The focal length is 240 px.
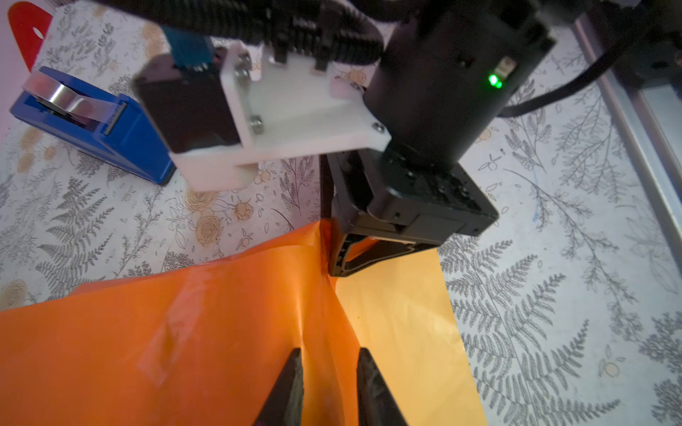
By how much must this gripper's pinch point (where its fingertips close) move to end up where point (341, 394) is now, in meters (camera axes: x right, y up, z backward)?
(0.004, -0.023, -0.012)

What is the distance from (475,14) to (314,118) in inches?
2.28

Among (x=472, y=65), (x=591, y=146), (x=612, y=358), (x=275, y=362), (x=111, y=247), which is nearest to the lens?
(x=472, y=65)

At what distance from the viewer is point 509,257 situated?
0.172 m

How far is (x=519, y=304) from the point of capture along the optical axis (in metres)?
0.163

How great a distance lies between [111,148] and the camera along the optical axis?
207mm

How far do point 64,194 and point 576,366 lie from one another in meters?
0.504

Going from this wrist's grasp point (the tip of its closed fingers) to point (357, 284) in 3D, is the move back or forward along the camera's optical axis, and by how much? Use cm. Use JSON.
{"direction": "forward", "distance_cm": 9.0}

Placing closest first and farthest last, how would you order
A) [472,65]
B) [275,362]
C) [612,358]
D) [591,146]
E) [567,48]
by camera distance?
[472,65] → [275,362] → [612,358] → [591,146] → [567,48]

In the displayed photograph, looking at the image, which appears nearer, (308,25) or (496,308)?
(308,25)

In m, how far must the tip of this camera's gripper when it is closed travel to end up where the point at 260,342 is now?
0.037

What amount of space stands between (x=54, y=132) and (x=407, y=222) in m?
0.338

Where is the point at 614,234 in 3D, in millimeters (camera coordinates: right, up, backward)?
(192, -8, -163)

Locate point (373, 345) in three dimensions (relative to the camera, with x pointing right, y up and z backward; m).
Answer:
(0.029, -0.084, -0.173)

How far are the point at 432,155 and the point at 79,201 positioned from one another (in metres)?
0.377

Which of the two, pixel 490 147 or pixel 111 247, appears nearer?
pixel 490 147

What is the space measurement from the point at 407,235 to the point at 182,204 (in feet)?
0.762

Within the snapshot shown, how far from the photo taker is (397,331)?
172 millimetres

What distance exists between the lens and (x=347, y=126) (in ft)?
0.297

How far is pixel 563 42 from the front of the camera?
0.210m

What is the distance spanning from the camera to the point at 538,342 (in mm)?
155

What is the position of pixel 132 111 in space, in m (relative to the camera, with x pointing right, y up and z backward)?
(-0.176, 0.090, -0.209)

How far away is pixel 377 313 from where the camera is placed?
0.178 metres

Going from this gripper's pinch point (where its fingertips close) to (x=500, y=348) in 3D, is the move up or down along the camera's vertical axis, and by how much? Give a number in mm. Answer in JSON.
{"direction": "down", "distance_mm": 28}

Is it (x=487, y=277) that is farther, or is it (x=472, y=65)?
(x=487, y=277)

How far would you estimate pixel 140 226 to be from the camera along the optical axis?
9.72 inches
